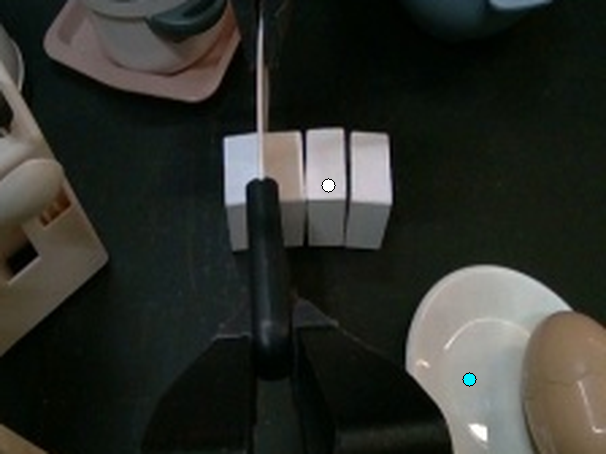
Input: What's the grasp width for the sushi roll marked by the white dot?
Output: That'd be about 18 millimeters.
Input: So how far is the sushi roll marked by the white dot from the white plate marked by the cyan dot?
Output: Estimated: 91 millimeters.
